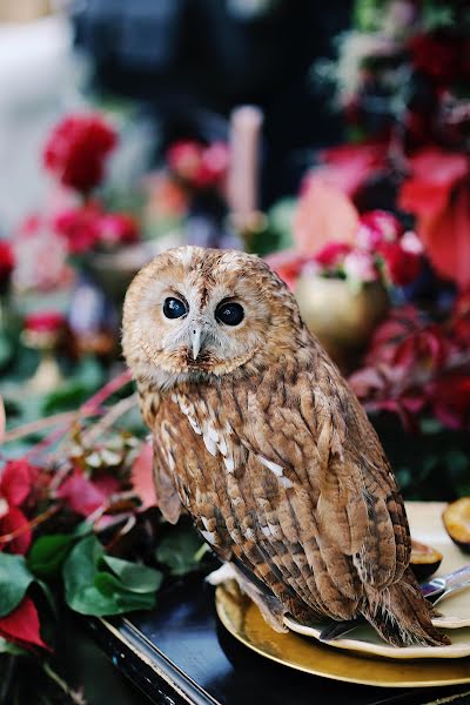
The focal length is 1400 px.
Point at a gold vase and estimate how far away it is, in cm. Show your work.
Position in the image: (341, 314)
Opposite edges: (299, 277), (369, 337)
Span in the image = sqrt((369 - 299)^2 + (337 - 277)^2) = 92 px
Physical span ≈ 9.1 cm
Depth = focal length * physical span / span in the image = 1400 * 9.1 / 92 = 138.5 cm
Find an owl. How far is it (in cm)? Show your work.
Position in the image: (267, 444)
Opposite edges: (158, 257), (401, 645)
Span in the image = sqrt((401 - 158)^2 + (645 - 257)^2) = 458 px
Physical span ≈ 33.7 cm
Depth = focal length * physical span / span in the image = 1400 * 33.7 / 458 = 103.0 cm
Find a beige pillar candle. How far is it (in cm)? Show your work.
Position in the image: (244, 165)
Opposite edges: (241, 230), (247, 106)
Span in the image = sqrt((247 - 241)^2 + (230 - 106)^2) = 124 px
Physical span ≈ 17.2 cm
Depth = focal length * physical span / span in the image = 1400 * 17.2 / 124 = 194.2 cm
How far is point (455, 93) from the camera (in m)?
1.61
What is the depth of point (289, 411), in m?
1.03
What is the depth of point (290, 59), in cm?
262.2
